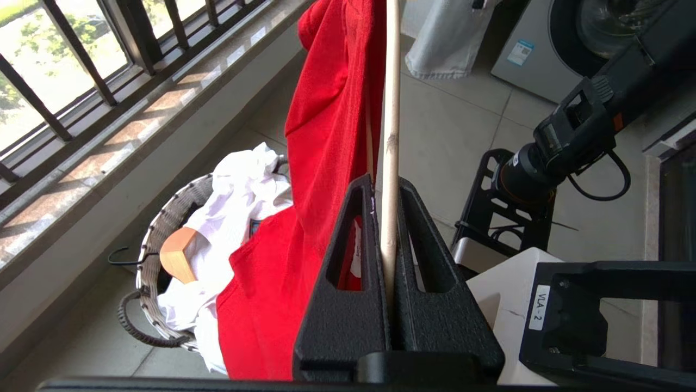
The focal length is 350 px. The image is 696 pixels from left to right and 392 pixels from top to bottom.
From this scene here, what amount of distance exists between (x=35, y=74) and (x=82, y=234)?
29.3cm

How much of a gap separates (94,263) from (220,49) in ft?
1.91

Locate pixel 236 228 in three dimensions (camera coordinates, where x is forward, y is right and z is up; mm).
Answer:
(662, -217, -51)

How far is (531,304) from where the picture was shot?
0.28 metres

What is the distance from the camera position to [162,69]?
77.0cm

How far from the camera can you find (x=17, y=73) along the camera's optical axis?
552 millimetres

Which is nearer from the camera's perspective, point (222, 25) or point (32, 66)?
point (32, 66)

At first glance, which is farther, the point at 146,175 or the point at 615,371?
the point at 146,175

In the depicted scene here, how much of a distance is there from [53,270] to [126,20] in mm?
485

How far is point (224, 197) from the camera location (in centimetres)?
67.4

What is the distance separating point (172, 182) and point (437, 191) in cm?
71.9

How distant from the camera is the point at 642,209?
1304mm

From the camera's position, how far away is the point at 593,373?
0.23 metres

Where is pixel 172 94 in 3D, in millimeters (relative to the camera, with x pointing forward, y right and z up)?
(802, -409, 239)

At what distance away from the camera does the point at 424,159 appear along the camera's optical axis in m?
1.12

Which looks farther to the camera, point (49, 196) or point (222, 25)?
point (222, 25)

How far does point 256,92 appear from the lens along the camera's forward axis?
1028 mm
